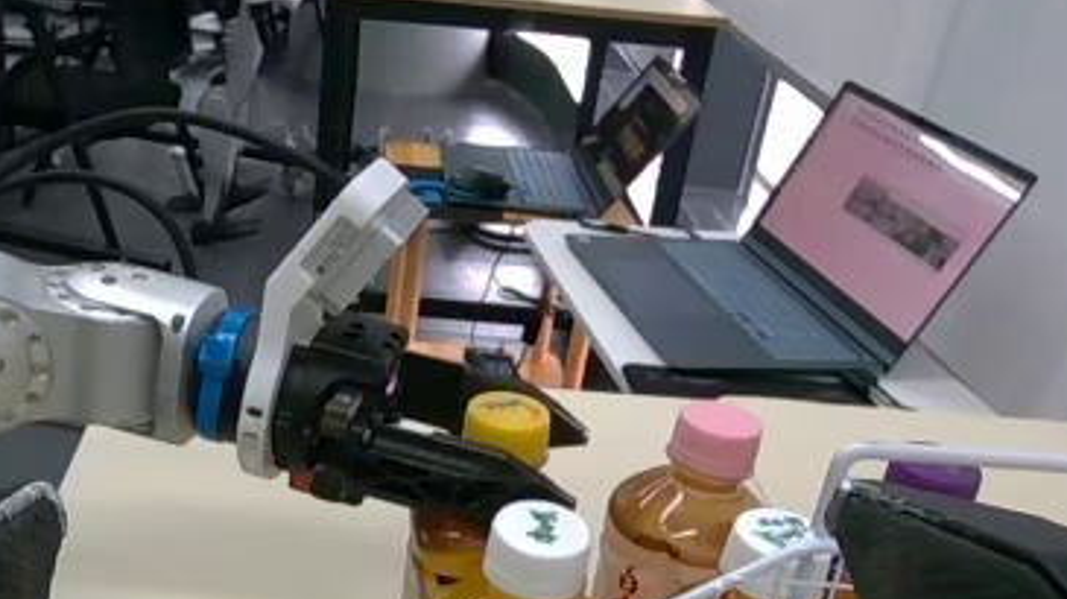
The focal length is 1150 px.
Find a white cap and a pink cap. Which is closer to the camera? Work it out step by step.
White cap: pixel (542, 539), depth ~ 32.6 cm
Pink cap: pixel (717, 436), depth ~ 38.3 cm
Compare the depths: 32.6 < 38.3
Answer: white cap
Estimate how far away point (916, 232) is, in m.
1.077
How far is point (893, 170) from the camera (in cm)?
112.9
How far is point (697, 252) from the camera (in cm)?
128.8
